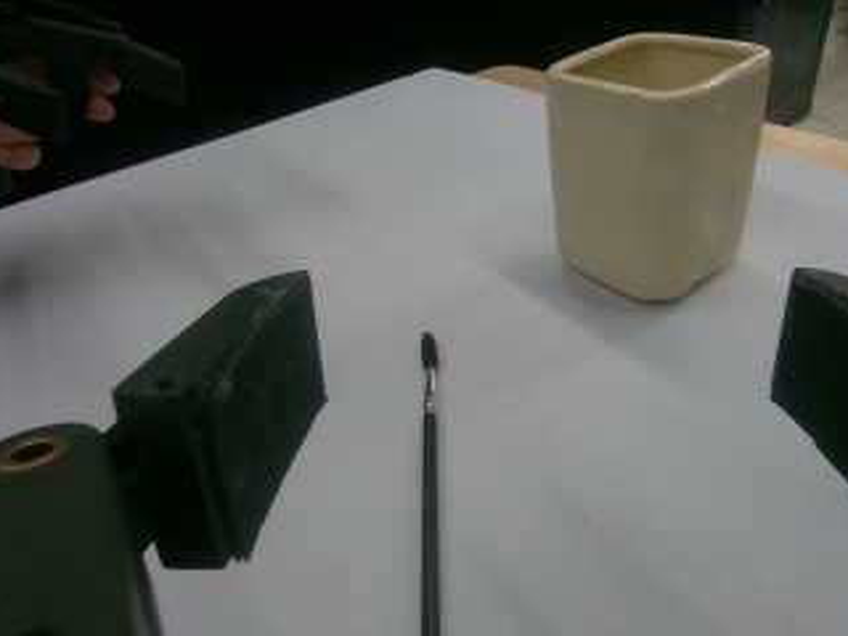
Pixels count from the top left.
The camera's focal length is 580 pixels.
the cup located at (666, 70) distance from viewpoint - 29.7 centimetres
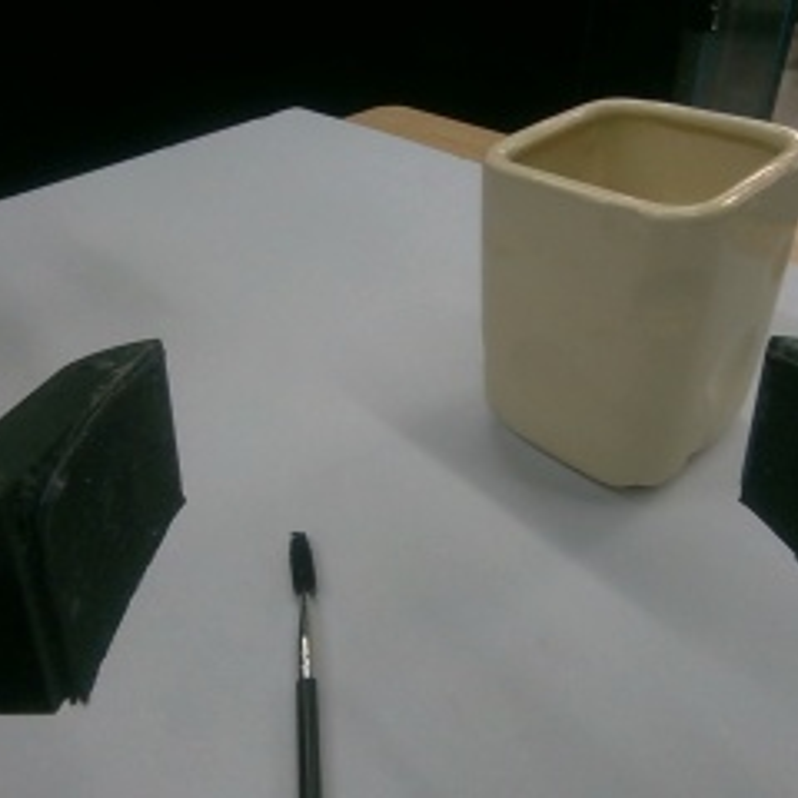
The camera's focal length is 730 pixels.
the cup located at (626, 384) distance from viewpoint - 22.2 centimetres
